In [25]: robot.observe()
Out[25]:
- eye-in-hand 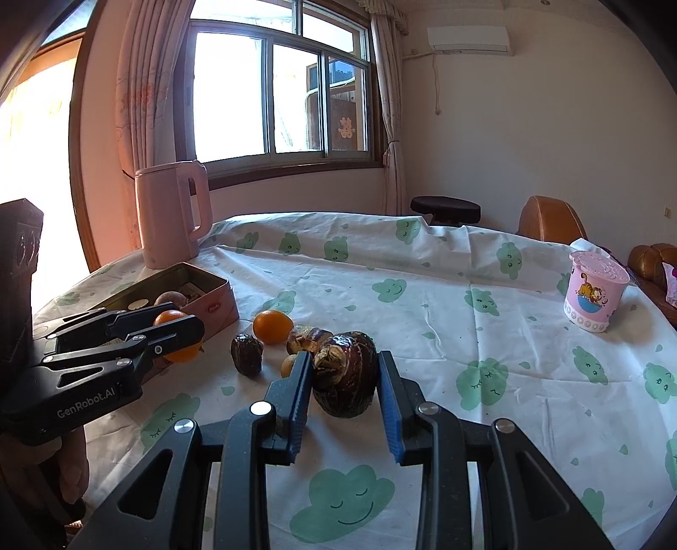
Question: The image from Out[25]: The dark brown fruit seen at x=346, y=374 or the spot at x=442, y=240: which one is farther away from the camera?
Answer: The spot at x=442, y=240 is the more distant one.

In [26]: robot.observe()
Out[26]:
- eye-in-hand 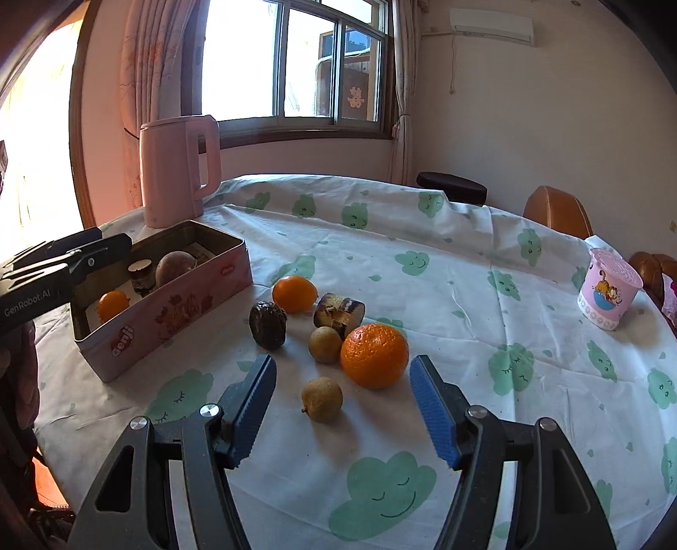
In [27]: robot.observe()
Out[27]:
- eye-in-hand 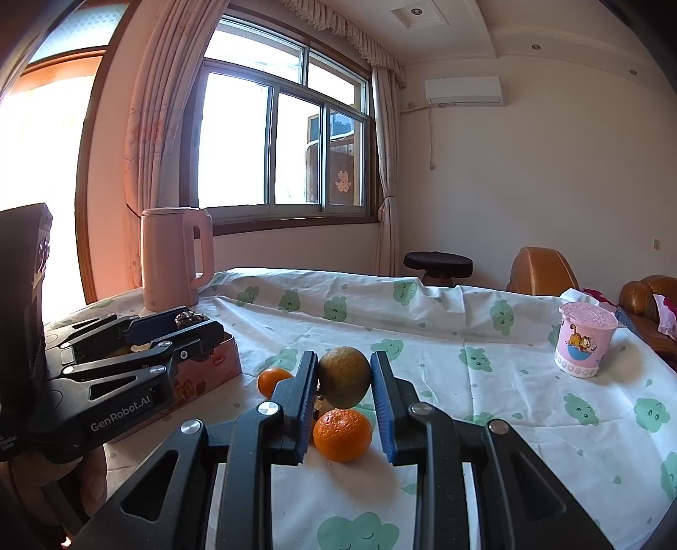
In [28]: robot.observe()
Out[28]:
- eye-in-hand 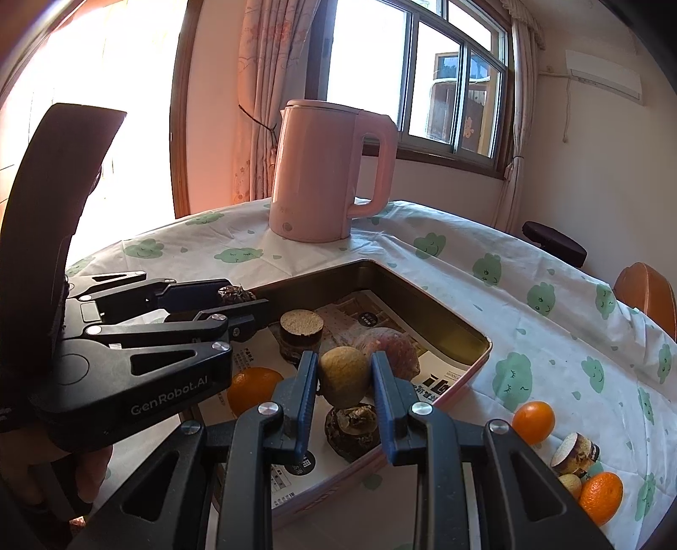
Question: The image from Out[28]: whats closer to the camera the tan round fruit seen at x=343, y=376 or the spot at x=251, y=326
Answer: the tan round fruit seen at x=343, y=376

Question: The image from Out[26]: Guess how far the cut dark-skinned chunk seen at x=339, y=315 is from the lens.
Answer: It's 19.7 centimeters away.

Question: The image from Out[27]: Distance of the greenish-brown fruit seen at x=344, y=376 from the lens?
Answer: About 10.8 centimeters from the camera.

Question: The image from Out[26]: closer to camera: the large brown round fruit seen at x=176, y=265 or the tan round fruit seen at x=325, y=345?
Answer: The closer one is the tan round fruit.

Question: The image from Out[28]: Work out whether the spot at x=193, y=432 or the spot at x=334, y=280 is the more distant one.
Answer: The spot at x=334, y=280 lies farther out.

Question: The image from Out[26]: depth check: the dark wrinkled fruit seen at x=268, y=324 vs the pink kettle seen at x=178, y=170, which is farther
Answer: the pink kettle

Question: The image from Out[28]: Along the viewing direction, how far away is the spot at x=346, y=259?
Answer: About 34.9 centimeters from the camera.

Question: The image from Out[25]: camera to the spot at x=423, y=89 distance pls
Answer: It's roughly 185.3 centimeters from the lens.

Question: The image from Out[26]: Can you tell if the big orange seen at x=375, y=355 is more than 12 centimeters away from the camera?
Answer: yes

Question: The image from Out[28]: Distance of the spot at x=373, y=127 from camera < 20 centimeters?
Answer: no

